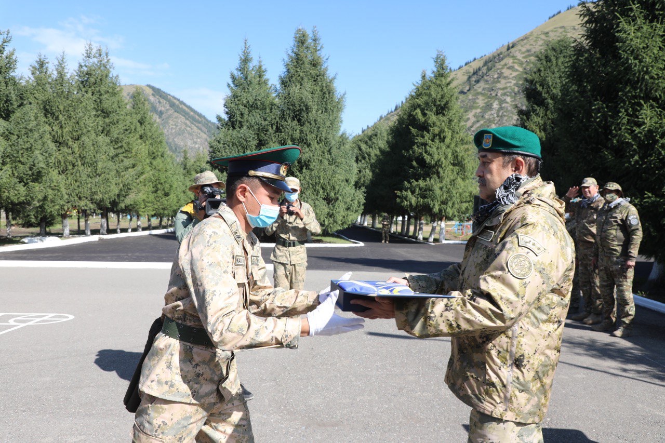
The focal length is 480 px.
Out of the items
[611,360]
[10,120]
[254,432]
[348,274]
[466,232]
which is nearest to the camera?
[348,274]

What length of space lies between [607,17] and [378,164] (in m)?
24.7

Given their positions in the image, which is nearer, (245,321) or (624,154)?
(245,321)

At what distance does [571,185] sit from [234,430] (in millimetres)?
13267

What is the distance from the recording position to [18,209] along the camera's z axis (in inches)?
874

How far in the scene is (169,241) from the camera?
27234 mm

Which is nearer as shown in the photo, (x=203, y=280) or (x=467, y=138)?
(x=203, y=280)

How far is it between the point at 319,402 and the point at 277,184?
2.82 meters

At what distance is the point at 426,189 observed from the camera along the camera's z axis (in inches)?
1161

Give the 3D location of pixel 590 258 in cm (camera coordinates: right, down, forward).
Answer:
(463, 66, 855)

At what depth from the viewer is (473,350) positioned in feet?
7.34

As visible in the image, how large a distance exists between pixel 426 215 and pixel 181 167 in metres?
29.5

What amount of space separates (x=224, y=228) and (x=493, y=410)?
1.51 meters

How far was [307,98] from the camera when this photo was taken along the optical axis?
26.3 metres

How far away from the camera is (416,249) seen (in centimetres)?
2458

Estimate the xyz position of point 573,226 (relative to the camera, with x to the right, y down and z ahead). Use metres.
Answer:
(4.68, 0.10, 9.24)

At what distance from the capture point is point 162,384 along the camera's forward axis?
88.9 inches

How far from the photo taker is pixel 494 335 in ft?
7.09

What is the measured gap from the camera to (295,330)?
2.21 m

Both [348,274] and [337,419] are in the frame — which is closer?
[348,274]

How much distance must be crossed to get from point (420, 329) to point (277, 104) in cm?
2698

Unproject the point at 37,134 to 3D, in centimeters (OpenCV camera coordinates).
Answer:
(-1320, -388, 2130)

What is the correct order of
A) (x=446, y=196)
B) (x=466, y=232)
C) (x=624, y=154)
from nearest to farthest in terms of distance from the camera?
1. (x=624, y=154)
2. (x=446, y=196)
3. (x=466, y=232)
